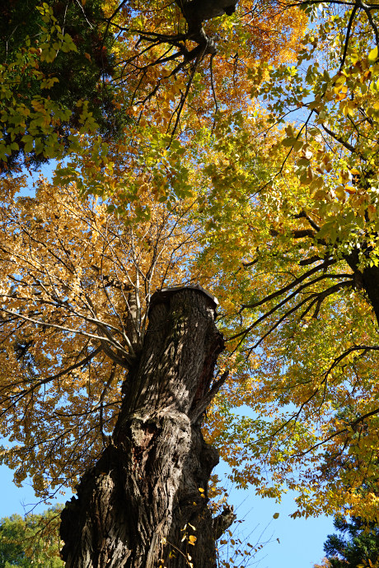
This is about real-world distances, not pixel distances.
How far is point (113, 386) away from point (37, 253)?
12.8 ft

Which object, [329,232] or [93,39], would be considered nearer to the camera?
[329,232]

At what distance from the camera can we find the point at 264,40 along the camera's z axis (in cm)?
1100

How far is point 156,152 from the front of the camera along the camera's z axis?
14.9ft

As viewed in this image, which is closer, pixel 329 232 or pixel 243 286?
pixel 329 232

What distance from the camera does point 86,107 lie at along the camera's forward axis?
429 cm

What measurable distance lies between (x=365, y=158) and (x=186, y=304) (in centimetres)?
381

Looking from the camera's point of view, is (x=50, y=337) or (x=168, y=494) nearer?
(x=168, y=494)

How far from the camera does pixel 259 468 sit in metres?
8.63

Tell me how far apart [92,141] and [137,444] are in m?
3.46

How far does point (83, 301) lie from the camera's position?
5.31m

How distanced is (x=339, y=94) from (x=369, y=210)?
3.61 ft

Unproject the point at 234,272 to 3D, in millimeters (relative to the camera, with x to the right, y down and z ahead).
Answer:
(914, -243, 7883)

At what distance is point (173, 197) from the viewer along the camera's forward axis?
178 inches

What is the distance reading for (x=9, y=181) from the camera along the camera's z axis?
23.9 ft

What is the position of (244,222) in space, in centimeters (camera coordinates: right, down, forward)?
(99, -111, 697)

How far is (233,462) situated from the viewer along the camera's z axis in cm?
897

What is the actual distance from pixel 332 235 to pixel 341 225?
0.13 m

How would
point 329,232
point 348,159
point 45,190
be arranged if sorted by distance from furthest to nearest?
1. point 45,190
2. point 348,159
3. point 329,232

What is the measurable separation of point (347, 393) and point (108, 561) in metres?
7.81

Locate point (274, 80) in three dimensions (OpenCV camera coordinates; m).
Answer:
(1.09, -2.60, 4.95)

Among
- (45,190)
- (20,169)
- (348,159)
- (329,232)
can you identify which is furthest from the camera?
(20,169)

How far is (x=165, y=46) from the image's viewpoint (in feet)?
29.9
